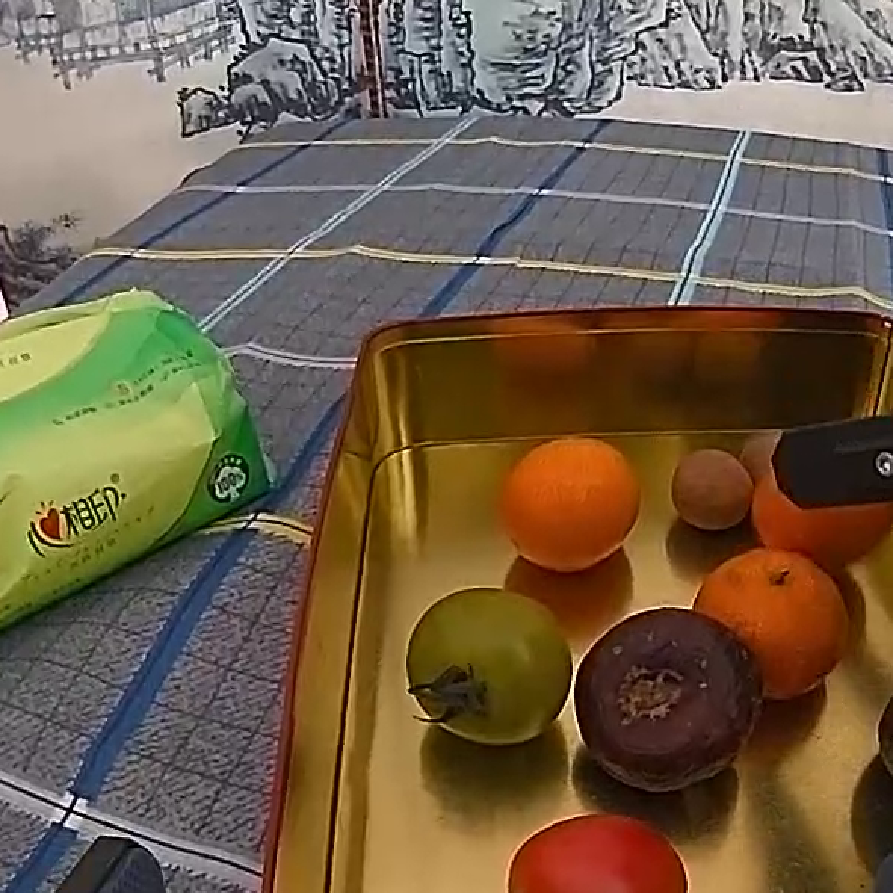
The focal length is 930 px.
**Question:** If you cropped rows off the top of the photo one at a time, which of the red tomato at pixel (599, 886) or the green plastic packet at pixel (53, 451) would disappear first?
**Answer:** the green plastic packet

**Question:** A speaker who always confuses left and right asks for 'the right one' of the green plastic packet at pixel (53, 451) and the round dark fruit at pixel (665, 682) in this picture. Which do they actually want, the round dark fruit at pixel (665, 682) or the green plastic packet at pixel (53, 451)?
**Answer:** the green plastic packet

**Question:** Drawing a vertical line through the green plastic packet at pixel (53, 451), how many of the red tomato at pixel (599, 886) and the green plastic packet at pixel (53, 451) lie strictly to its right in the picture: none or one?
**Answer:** one

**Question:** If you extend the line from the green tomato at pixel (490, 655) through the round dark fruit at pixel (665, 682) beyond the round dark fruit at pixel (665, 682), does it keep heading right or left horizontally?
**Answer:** right

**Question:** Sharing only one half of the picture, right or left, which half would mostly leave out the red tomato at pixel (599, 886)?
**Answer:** left

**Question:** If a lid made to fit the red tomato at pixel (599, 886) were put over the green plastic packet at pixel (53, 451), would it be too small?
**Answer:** yes

